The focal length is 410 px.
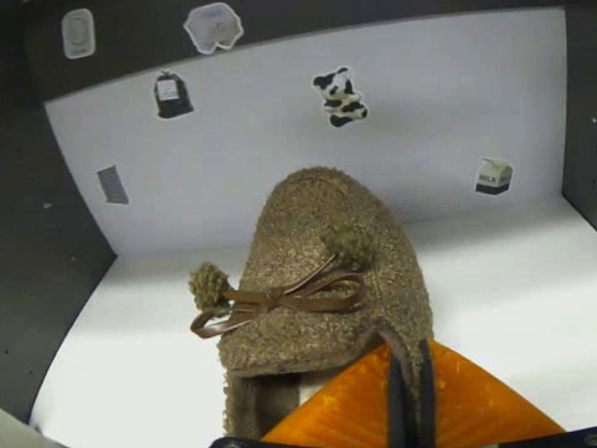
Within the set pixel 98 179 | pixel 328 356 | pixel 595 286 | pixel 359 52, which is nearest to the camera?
pixel 328 356

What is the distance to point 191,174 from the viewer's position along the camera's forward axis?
1.416 feet

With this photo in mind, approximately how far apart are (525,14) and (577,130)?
0.146 meters

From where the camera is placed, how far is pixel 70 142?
0.407 metres

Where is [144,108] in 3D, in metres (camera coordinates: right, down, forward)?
(-0.169, -0.126, 0.383)

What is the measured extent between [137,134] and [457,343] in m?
0.381

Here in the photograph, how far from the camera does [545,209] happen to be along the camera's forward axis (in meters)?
0.367

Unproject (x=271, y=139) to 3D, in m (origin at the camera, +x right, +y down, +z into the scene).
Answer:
(-0.030, -0.097, 0.403)

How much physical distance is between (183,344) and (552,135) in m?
0.461

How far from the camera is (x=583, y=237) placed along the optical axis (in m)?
0.309

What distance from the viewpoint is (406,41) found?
328mm

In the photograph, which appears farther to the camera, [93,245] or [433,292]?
[93,245]

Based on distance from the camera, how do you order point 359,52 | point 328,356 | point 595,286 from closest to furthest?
point 328,356, point 595,286, point 359,52

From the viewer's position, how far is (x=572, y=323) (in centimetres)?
24.1

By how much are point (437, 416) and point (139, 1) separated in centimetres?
41.5

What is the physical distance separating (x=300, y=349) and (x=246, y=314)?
0.037 meters

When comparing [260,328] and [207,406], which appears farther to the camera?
[207,406]

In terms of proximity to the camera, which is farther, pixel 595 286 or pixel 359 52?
pixel 359 52

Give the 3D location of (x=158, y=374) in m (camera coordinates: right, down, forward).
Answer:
(-0.131, 0.152, 0.316)

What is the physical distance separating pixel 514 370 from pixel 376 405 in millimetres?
182

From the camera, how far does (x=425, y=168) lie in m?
0.416

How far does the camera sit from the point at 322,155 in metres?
0.413

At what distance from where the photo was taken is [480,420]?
0.284 ft
